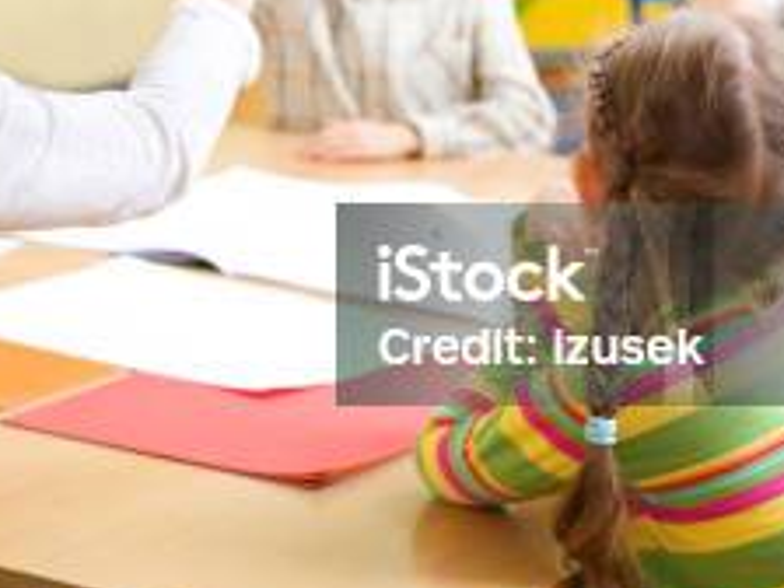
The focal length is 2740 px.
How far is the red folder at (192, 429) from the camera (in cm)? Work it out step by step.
Opposite edges: (8, 418), (417, 442)
True span ≈ 31.1 cm
Span in pixels = √((417 − 8)² + (442 − 418)²) = 410 px
Depth = focal length × true span / span in pixels = 2740 × 31.1 / 410 = 207.8 cm
